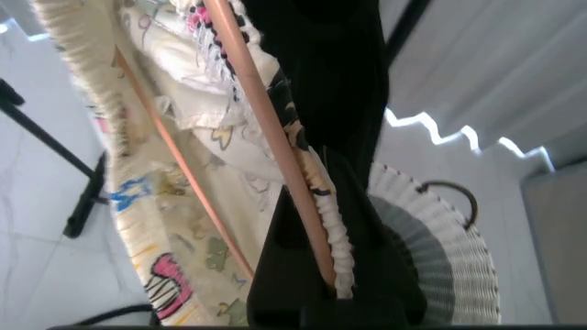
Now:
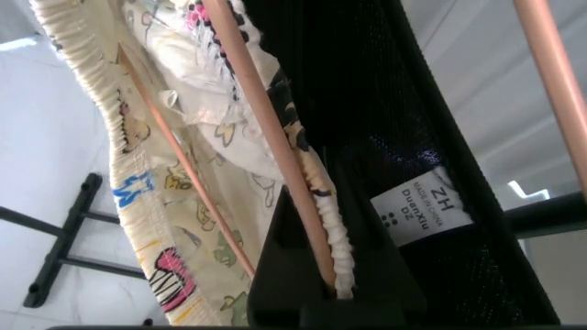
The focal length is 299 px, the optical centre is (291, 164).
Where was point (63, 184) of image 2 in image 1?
[93, 139]
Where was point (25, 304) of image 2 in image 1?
[64, 233]
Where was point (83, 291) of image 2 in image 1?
[112, 227]
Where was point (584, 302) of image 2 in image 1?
[573, 239]
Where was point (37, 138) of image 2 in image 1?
[71, 102]
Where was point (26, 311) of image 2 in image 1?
[65, 241]
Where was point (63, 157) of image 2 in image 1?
[93, 117]
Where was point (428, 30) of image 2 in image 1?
out of view
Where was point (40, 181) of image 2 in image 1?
[74, 136]
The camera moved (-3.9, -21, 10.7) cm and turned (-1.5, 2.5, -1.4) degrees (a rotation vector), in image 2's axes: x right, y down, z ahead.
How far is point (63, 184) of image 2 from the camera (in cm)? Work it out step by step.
Same point in image 1: (93, 139)
Lens distortion: small
Corrected for the turn = (93, 139) rotated by (1.5, -2.5, 1.4) degrees = (74, 125)
Disparity in y = 125 - 184 = -59 px
Pixels from centre = 125 - 164 = -39 px
Depth = (focal length × move down - pixels from centre × move ahead) / disparity = (299 × (-21) - (-39) × 10.7) / (-59) = (-6279 - (-417.3)) / (-59) = -5861.7 / (-59) = 99.4 cm
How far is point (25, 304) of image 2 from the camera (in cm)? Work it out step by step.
Same point in image 1: (64, 233)
Lens distortion: small
Corrected for the turn = (64, 233) rotated by (1.5, -2.5, 1.4) degrees = (42, 221)
Disparity in y = 221 - 304 = -83 px
Pixels from centre = 221 - 164 = 57 px
Depth = (focal length × move down - pixels from centre × move ahead) / disparity = (299 × (-21) - 57 × 10.7) / (-83) = (-6279 - 609.9) / (-83) = -6888.9 / (-83) = 83.0 cm
